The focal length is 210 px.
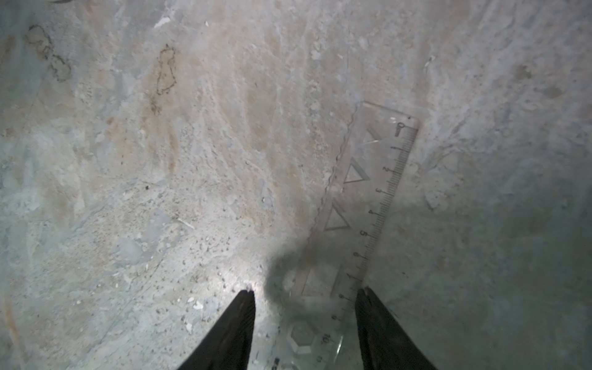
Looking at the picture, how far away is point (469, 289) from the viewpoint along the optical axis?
92 mm

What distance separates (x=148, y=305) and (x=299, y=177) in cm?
11.2

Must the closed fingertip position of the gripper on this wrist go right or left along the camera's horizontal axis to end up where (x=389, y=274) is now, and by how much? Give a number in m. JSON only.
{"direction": "right", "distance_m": 0.041}

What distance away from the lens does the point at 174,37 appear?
0.124 meters

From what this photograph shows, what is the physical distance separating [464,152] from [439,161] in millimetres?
11

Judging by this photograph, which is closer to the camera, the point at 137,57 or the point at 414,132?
the point at 414,132

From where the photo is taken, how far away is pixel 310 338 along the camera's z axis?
0.104m

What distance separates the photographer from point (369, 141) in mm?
102

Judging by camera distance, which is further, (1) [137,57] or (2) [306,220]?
(1) [137,57]

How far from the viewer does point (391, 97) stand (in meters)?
0.101

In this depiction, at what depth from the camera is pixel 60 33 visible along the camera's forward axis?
13.9cm

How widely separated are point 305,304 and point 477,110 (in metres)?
0.118

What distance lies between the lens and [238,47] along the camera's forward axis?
116mm

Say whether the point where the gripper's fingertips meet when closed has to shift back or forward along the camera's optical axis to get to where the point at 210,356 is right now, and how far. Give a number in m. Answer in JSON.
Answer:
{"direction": "back", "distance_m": 0.033}

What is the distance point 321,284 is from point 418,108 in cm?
9.2

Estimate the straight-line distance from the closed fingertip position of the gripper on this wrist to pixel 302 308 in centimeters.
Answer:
1.3

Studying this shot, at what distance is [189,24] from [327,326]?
0.569ft

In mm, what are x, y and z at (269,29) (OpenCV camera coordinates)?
(-18, -78, 114)

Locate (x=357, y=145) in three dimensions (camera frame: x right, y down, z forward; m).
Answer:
(0.028, -0.017, 0.103)

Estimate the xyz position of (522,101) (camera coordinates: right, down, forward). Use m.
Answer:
(0.098, -0.033, 0.092)

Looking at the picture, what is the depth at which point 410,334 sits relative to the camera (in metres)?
0.096

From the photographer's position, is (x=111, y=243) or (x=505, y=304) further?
(x=111, y=243)

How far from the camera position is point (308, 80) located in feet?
0.357

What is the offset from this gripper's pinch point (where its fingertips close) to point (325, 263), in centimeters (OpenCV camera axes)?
(1.1, -1.3, 0.8)

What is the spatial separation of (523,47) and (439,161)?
0.059 metres
